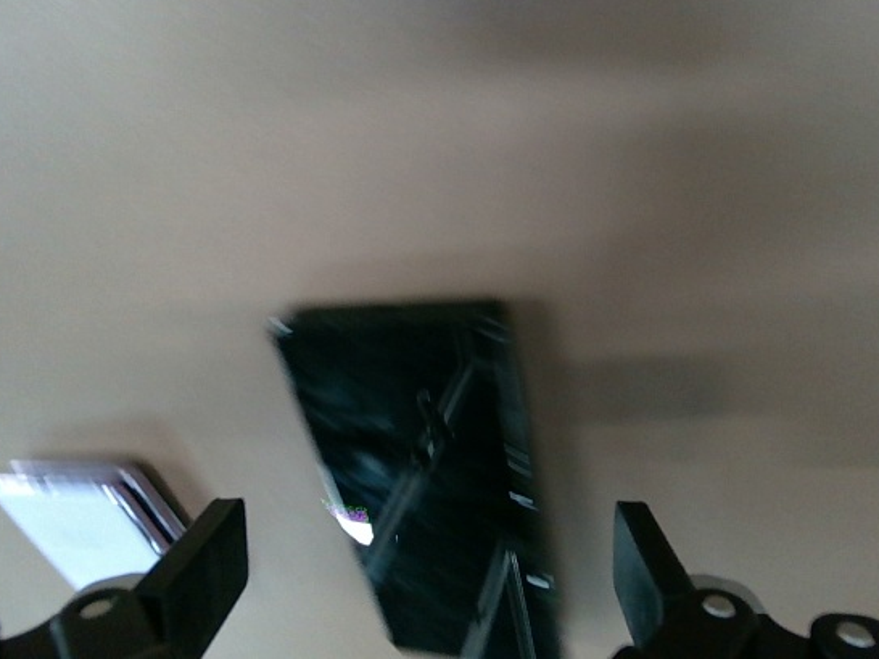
| the pale lavender-white phone seen at (81, 518) horizontal side vs hand | left |
| finger-to-slab seen at (417, 466) gap | 3.9 cm |
| the pale lavender-white phone seen at (81, 518) vertical displacement from end effector boresight, wrist camera | down 4.6 cm |
| TCP approach distance the pale lavender-white phone seen at (81, 518) | 9.0 cm |
